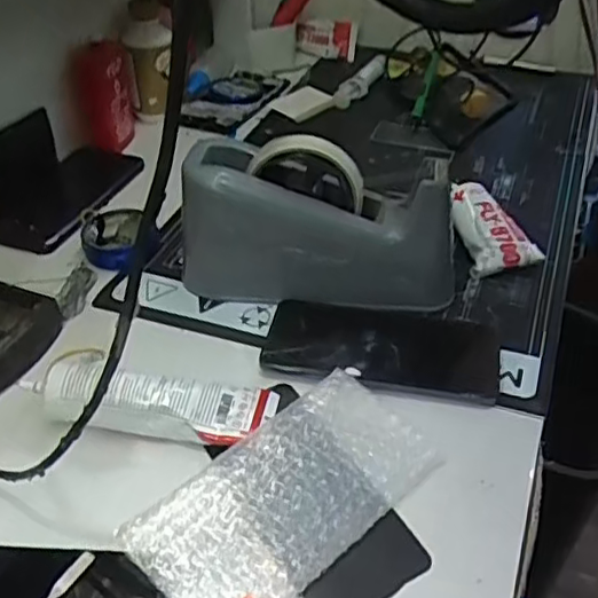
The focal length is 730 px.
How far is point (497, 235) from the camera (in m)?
0.581
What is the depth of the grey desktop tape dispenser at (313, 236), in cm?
53.7
